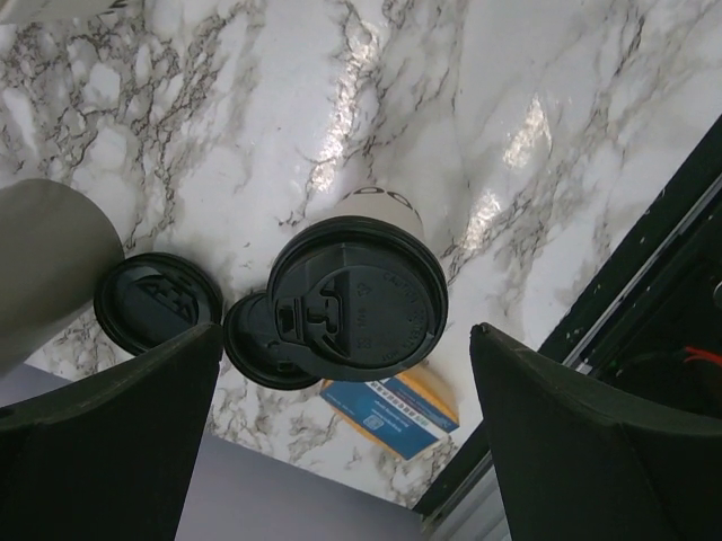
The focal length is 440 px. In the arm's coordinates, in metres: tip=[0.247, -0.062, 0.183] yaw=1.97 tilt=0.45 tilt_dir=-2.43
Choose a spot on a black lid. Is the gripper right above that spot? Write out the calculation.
Black lid: pixel (156, 295)
Where the gripper would land: (367, 265)
Gap right in the image ≈ -0.178 m
Gap up in the image ≈ -0.079 m
Image right, in the arm's axes = (cos(yaw), sin(yaw)) = (cos(1.97), sin(1.97)) = (-0.389, 0.921)
Image up, in the arm's axes = (-sin(yaw), cos(yaw)) = (-0.921, -0.389)
Move = gap right * image right + gap up * image up = -0.178 * (-0.389, 0.921) + (-0.079) * (-0.921, -0.389) = (0.142, -0.133) m
New position = tip + move = (0.247, -0.062) + (0.142, -0.133) = (0.389, -0.195) m
Length of the move = sqrt(0.142^2 + (-0.133)^2) = 0.195 m
Lined up (within 0.02 m)? 0.195 >= 0.02, so no
